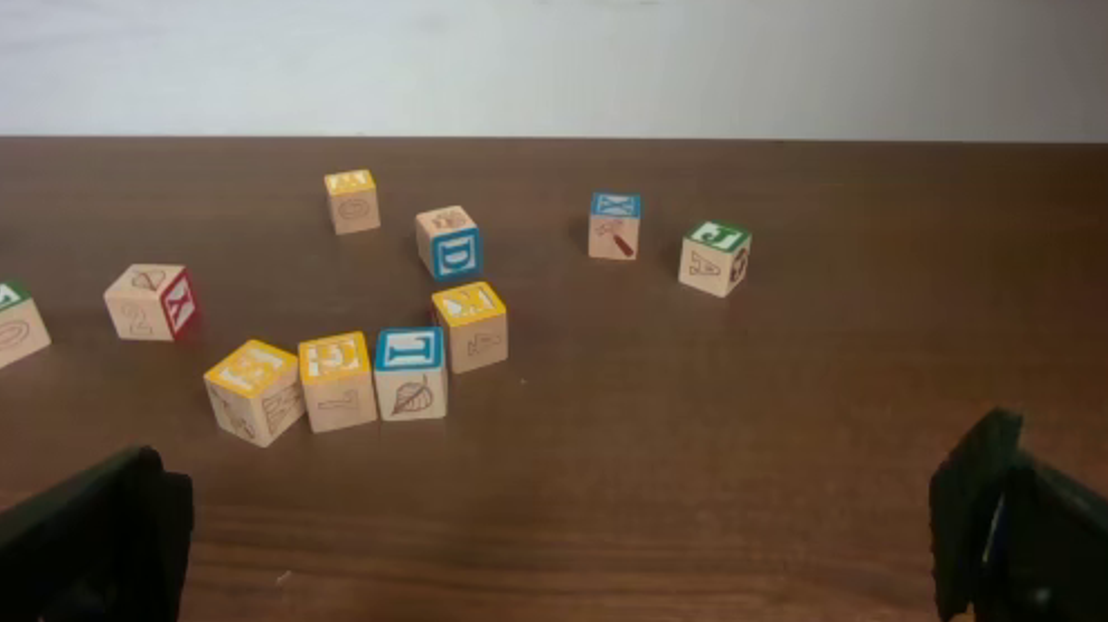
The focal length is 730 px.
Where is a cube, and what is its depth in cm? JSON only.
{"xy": [410, 372], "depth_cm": 32.4}
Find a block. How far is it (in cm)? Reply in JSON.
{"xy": [251, 383], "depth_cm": 31.7}
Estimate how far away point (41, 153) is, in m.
0.609
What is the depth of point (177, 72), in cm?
60.8
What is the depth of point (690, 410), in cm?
34.2
